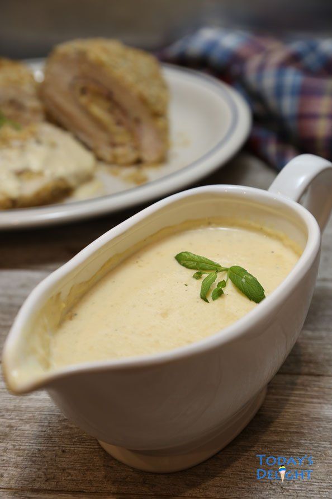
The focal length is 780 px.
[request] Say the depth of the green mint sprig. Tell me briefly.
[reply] In this image, the depth of the green mint sprig is roughly 378 millimetres.
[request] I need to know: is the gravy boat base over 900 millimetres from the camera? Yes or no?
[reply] No
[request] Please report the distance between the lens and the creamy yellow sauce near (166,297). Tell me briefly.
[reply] The creamy yellow sauce near (166,297) has a depth from the camera of 371 millimetres.
